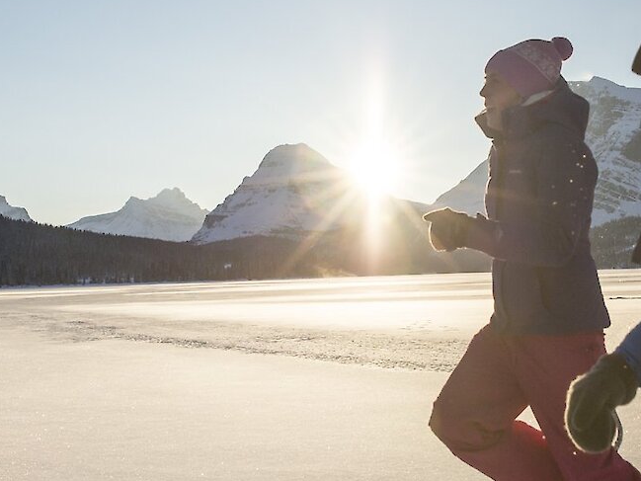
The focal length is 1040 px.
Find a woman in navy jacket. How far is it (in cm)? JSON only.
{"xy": [539, 316], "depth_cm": 298.0}
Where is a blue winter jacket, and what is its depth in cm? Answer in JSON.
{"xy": [542, 220], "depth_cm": 287.8}
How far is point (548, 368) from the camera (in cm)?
299.3
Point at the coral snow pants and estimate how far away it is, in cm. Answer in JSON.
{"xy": [546, 447], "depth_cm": 318.6}
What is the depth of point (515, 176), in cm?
295.1
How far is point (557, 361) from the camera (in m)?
2.985
